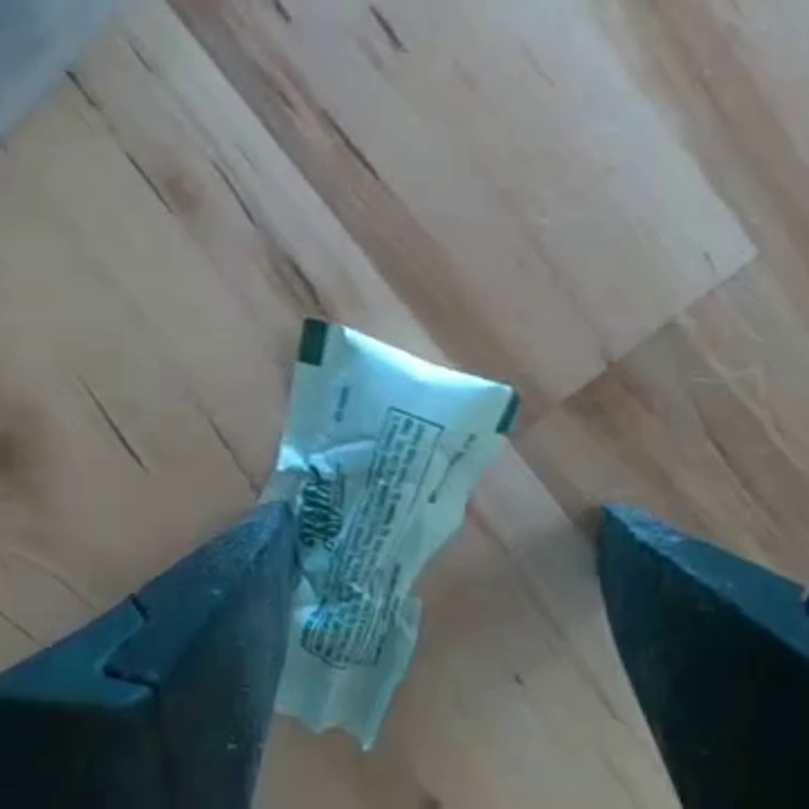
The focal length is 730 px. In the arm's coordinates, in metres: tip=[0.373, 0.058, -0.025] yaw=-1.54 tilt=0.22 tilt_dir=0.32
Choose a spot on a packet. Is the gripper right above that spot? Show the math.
Packet: pixel (380, 522)
Spot straight below the gripper: (454, 531)
Gap right in the image ≈ -0.010 m
Gap up in the image ≈ 0.006 m
Image right, in the arm's axes = (cos(yaw), sin(yaw)) = (cos(-1.54), sin(-1.54)) = (0.031, -1.000)
Image up, in the arm's axes = (-sin(yaw), cos(yaw)) = (1.000, 0.031)
Move = gap right × image right + gap up × image up = -0.010 × (0.031, -1.000) + 0.006 × (1.000, 0.031) = (0.006, 0.010) m
New position = tip + move = (0.373, 0.058) + (0.006, 0.010) = (0.379, 0.068) m
Length of the move = √(0.006² + 0.010²) = 0.012 m
Lined up (within 0.02 m)? 0.012 < 0.02, so yes
